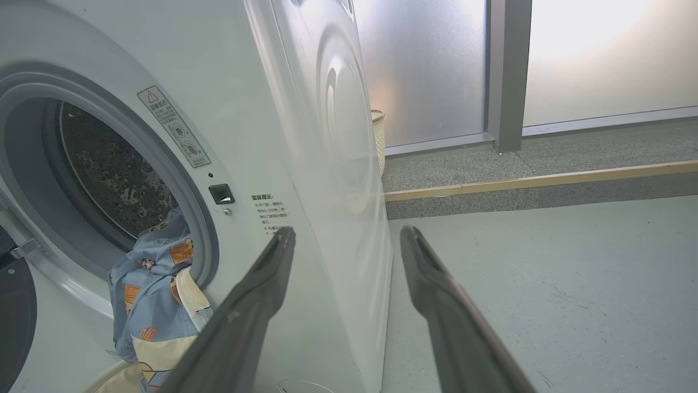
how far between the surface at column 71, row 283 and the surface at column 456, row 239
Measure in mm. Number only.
926

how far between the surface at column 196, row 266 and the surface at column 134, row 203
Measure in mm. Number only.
256

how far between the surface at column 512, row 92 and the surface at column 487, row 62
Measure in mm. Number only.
157

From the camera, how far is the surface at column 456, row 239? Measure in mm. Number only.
852

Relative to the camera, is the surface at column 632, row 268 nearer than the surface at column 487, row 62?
Yes.

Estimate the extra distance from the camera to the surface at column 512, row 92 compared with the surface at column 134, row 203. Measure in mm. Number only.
457

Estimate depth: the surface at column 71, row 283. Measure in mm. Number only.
453

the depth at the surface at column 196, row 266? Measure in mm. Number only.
358

